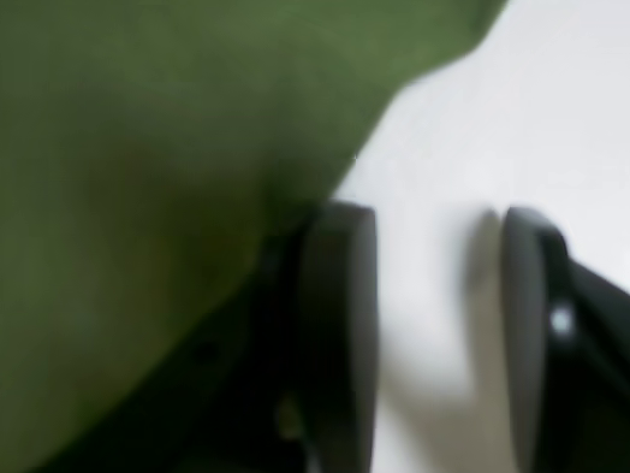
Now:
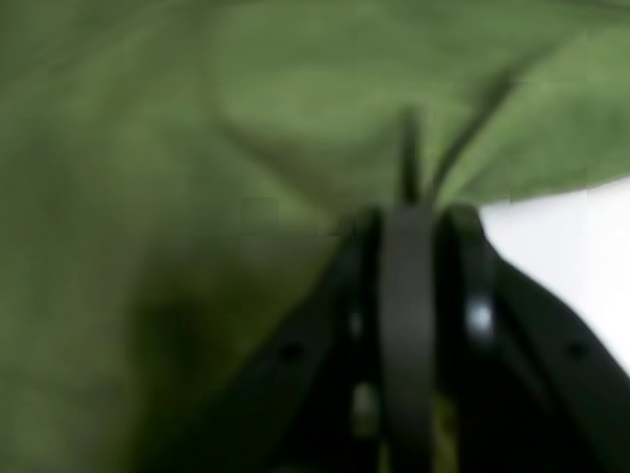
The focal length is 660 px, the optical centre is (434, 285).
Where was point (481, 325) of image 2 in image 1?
on the gripper
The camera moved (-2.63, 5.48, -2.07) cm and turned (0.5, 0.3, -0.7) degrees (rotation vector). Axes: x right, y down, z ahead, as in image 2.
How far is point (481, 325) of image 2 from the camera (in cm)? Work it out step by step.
In image 1: it moves with the camera, so can't triangulate
Depth: about 8.8 cm
